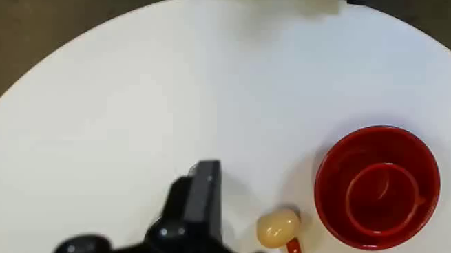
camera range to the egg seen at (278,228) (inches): 25.5
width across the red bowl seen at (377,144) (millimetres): 150
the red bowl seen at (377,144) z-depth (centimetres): 63.8
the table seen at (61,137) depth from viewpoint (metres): 0.644
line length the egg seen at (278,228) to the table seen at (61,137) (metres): 0.300
